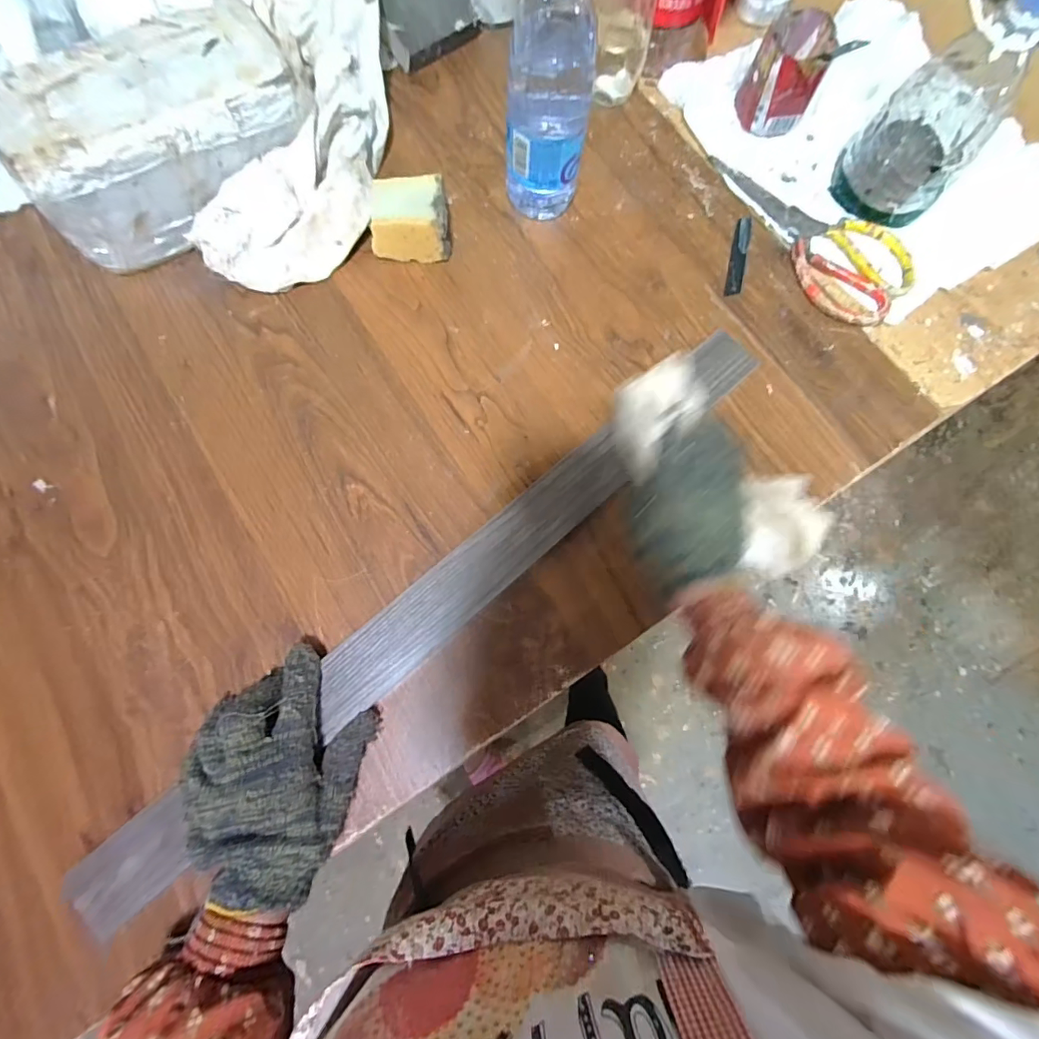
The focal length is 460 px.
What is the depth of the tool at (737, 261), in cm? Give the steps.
Edge pixels: (745, 216), (731, 296)
True size across the view ~ 8.2 cm
Size in pixels = sqrt((745 - 731)**2 + (296 - 216)**2) = 81 px
Depth = focal length * true size / size in pixels = 460 * 8.2 / 81 = 46.6 cm
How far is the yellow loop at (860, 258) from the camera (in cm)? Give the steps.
Edge pixels: (842, 219), (907, 292)
True size across the view ~ 9.8 cm
Size in pixels = sqrt((907 - 842)**2 + (292 - 219)**2) = 98 px
Depth = focal length * true size / size in pixels = 460 * 9.8 / 98 = 46.0 cm
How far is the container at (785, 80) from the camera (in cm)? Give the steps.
Edge pixels: (817, 8), (756, 136)
True size across the view ~ 14.7 cm
Size in pixels = sqrt((817 - 756)**2 + (136 - 8)**2) = 142 px
Depth = focal length * true size / size in pixels = 460 * 14.7 / 142 = 47.6 cm
